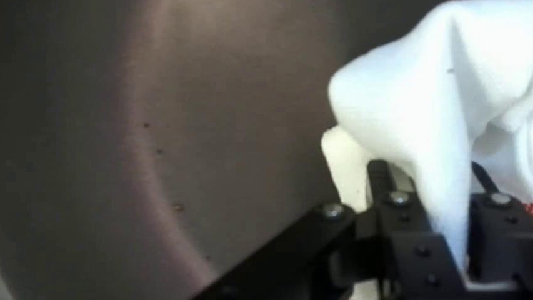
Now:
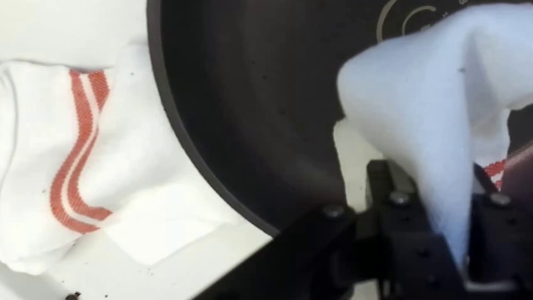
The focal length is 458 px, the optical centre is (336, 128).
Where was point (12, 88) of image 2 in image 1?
out of view
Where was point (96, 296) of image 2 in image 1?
out of view
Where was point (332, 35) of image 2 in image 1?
[270, 119]
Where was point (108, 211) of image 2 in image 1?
out of view
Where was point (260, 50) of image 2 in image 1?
[158, 128]
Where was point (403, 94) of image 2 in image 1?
moved
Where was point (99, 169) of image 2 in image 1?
out of view
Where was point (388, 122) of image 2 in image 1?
moved
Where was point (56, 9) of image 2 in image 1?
out of view
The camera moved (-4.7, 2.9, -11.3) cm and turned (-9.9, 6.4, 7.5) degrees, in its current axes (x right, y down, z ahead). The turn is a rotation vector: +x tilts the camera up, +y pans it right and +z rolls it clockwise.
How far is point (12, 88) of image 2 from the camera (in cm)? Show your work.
Same point in image 1: out of view, so can't triangulate
Depth ≈ 29.3 cm
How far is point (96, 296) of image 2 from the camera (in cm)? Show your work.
Same point in image 1: out of view, so can't triangulate
Depth ≈ 39.7 cm
